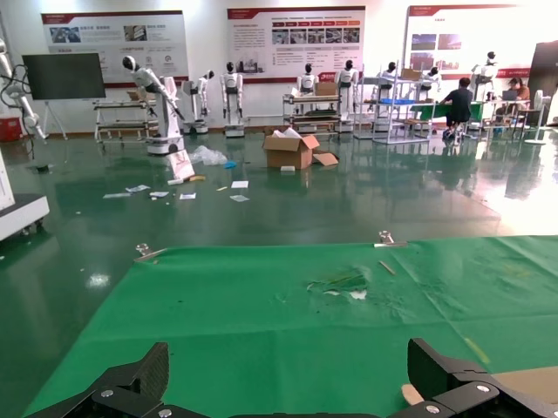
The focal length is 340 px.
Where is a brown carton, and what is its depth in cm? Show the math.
Location: (285, 151)
Edge pixels: (266, 152), (311, 151)
Size in the image = √((311 - 266)² + (152 - 151)²) = 45 px
Physical size ≈ 59.5 cm
Distance = focal length × physical size / size in the image = 340 × 59.5 / 45 = 449.6 cm
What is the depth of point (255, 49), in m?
6.054
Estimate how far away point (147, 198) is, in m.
3.540
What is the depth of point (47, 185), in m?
3.936
